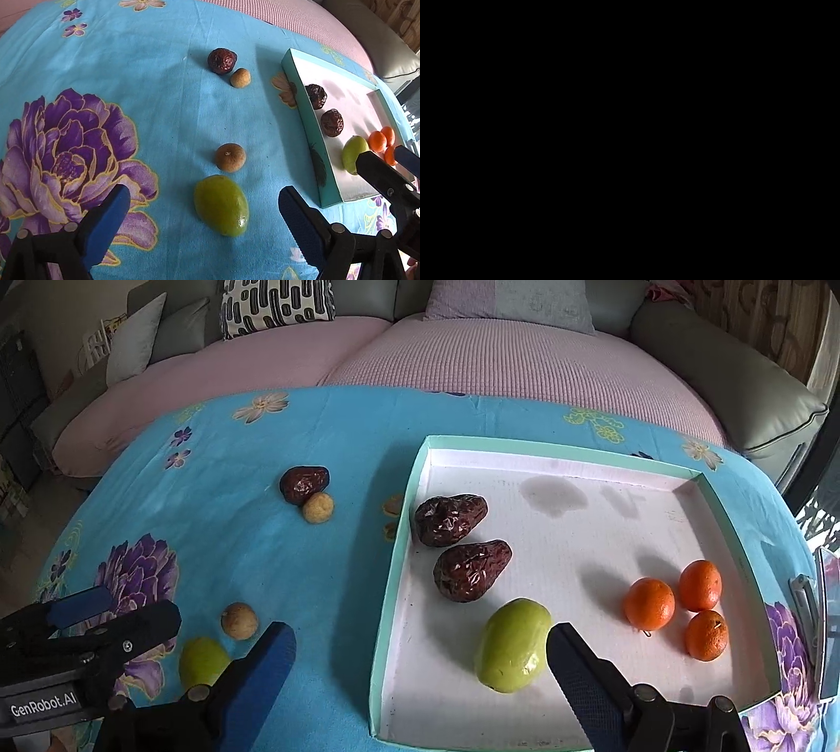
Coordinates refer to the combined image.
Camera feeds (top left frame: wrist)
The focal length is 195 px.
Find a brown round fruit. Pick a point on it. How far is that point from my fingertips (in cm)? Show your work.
Where the fingertips would meet: at (202, 181), depth ≈ 13.1 cm
Brown round fruit: at (231, 156), depth ≈ 15.7 cm
Ahead = object depth − fingertip depth = 15.7 − 13.1 = 2.6 cm
Right of the fingertips ≈ 2.3 cm
Down from the fingertips ≈ -1.4 cm
Straight-line distance = √(ahead² + right² + down²) = √(2.6² + 2.3² + (-1.4)²) = 3.7 cm
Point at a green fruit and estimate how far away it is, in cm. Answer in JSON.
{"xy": [221, 205], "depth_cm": 12.6}
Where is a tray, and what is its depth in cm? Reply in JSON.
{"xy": [304, 116], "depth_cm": 21.5}
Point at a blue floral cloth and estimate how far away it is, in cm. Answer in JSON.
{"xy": [88, 84], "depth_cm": 18.1}
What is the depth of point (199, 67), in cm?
23.1
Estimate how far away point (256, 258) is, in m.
0.132
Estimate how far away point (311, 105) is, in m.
0.198
